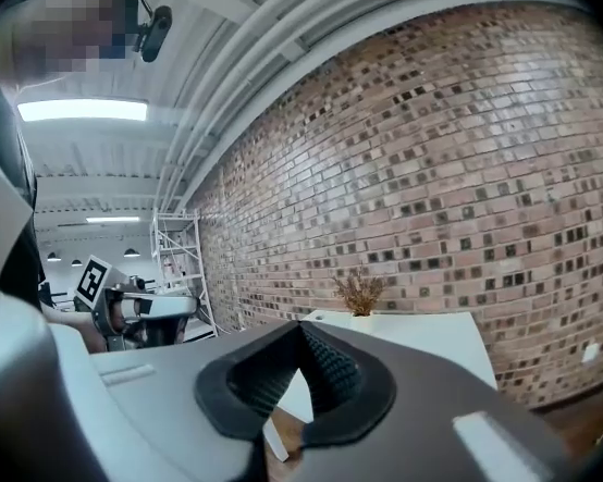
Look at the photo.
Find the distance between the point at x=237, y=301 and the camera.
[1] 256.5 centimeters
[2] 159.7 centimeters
[2] 159.7 centimeters

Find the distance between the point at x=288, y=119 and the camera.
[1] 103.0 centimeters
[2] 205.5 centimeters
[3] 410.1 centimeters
[1] 103.0 centimeters

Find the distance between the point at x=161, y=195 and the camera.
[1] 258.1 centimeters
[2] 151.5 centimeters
[1] 258.1 centimeters

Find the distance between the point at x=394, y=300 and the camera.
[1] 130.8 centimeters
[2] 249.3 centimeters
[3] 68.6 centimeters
[3] 68.6 centimeters

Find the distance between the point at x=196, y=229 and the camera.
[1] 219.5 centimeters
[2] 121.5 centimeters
[1] 219.5 centimeters

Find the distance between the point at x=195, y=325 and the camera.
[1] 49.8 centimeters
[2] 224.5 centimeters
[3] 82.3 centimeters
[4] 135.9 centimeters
[2] 224.5 centimeters

